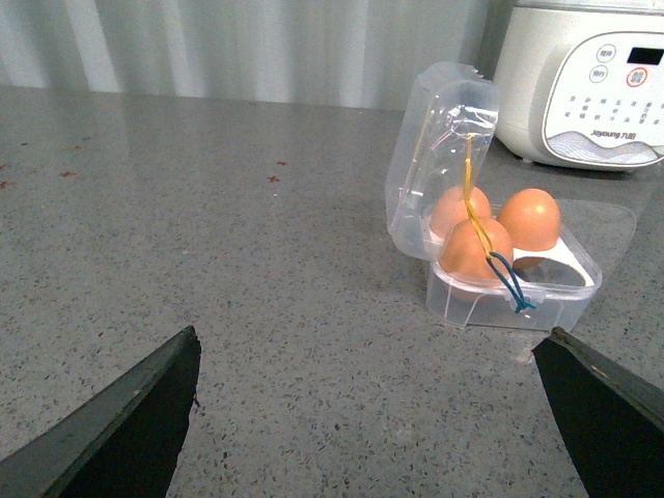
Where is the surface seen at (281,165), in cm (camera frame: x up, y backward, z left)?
(10.3, -47.4, 5.7)

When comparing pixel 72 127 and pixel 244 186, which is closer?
pixel 244 186

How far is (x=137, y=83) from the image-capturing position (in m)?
0.745

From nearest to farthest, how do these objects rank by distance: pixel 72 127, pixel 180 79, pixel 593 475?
pixel 593 475 → pixel 72 127 → pixel 180 79

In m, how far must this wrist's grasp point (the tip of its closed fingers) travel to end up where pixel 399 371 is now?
0.132

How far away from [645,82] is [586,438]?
486mm

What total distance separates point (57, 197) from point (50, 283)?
14.5 cm

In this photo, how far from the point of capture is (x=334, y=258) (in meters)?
0.315

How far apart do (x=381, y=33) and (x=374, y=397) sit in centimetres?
64.7

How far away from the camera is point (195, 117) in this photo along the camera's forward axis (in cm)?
63.9

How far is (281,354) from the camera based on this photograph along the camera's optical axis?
231 millimetres

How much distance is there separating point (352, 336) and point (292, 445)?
7.7 cm

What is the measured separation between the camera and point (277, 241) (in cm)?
33.2

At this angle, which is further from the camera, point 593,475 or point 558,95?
point 558,95

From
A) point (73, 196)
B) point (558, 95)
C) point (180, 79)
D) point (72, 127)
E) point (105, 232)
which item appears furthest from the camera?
point (180, 79)

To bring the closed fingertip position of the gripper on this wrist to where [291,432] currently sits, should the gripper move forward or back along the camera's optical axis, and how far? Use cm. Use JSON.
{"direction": "forward", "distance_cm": 8.9}

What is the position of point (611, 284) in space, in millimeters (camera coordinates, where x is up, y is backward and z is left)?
(-22, -307, -209)

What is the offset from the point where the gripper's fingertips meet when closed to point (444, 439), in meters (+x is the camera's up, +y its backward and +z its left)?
(-0.064, -0.090, -0.044)

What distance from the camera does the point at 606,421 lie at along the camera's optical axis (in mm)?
79

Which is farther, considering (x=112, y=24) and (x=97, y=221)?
(x=112, y=24)

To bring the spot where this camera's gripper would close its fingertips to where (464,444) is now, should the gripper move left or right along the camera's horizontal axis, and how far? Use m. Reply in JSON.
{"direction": "right", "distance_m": 0.052}

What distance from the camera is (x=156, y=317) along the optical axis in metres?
0.250

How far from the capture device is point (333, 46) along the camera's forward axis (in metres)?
0.695

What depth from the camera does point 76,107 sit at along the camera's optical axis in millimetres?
656

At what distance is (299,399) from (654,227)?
0.390 meters

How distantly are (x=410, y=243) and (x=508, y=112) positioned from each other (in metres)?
0.352

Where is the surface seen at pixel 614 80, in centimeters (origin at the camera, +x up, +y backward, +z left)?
(18.2, -42.6, -29.4)
